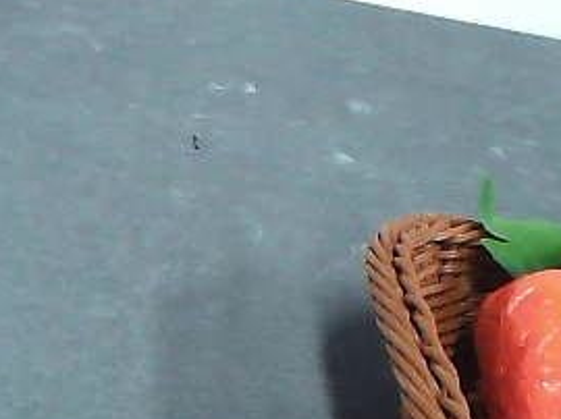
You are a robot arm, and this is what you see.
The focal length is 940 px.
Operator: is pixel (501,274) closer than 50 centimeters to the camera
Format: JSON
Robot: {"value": true}
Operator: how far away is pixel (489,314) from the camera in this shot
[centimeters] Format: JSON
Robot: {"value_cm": 29.6}
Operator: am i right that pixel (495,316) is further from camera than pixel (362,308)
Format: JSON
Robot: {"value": false}
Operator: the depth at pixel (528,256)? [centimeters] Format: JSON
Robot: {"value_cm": 31.0}
